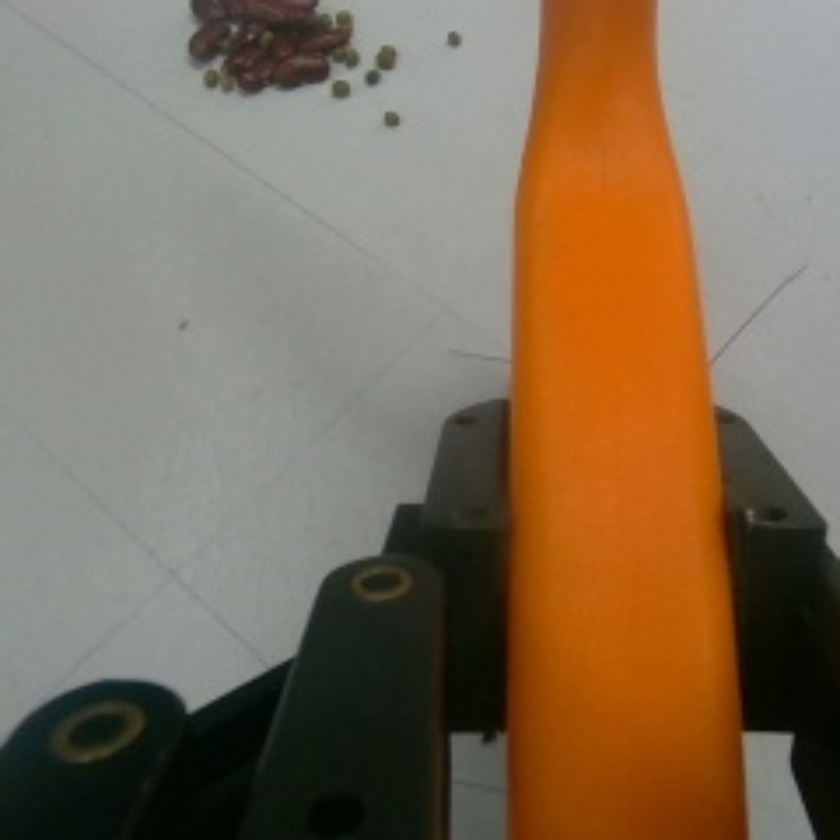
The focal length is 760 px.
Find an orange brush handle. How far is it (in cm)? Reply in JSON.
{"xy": [621, 701], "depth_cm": 7.1}
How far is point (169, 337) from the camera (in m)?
0.198
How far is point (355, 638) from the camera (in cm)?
6.4
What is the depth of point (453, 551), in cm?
7.8
